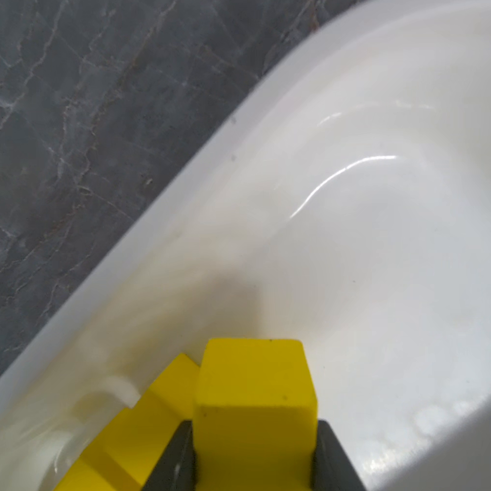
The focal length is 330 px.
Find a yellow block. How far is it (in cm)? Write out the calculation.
Position in the image: (255, 419)
Endpoints: (192, 424), (316, 426)
Span in pixels = √((316 - 192)² + (426 - 424)²) = 124 px
True span ≈ 3.0 cm
Depth = focal length · true span / span in pixels = 330 · 3.0 / 124 = 8.0 cm
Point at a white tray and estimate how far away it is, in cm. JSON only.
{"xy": [443, 208], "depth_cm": 10.8}
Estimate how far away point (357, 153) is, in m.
0.110
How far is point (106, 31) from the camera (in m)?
0.124
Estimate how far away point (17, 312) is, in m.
0.146
